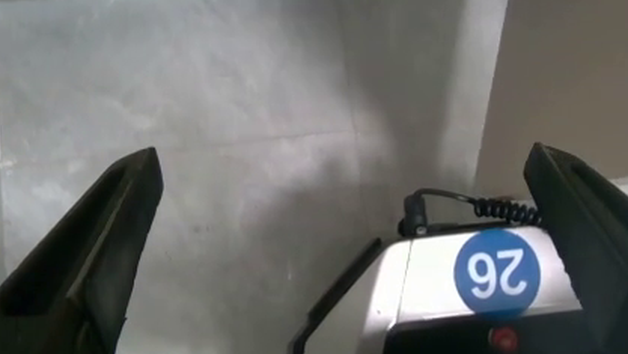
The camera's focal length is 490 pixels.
Compared with the surface at (454, 329), the surface at (79, 51) is farther from the lens by 0.220 metres.
Compared with the surface at (350, 342), the surface at (258, 190) is farther from the lens by 0.240 metres.
Along the camera's viewing axis, the surface at (381, 14) is 0.786 metres out.
The camera is separated from the surface at (306, 51) by 0.770 metres.
The distance from the camera to the surface at (300, 229) is 0.742 metres.
The distance separating the surface at (258, 190) and the surface at (300, 229) is roughly 0.087 metres.
